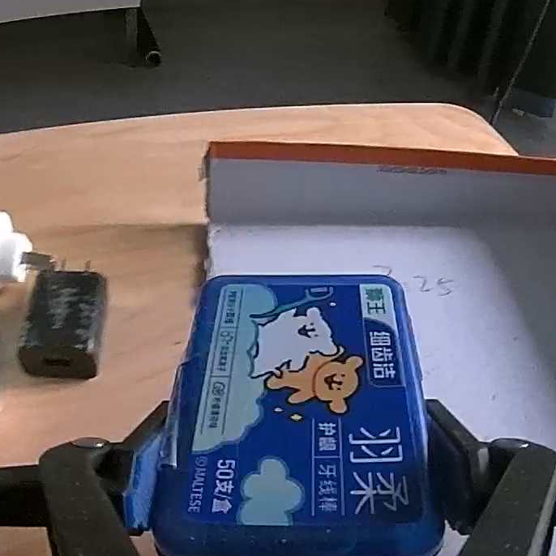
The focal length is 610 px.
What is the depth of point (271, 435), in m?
0.122
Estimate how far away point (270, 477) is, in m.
0.115
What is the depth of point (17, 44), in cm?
116.6
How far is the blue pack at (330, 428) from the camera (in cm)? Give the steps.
Real span: about 5.4 cm
Endpoints: (166, 429), (427, 428)
Span in the image = sqrt((427 - 166)^2 + (429 - 428)^2) = 261 px
Depth = focal length * real span / span in the image = 610 * 5.4 / 261 = 12.6 cm
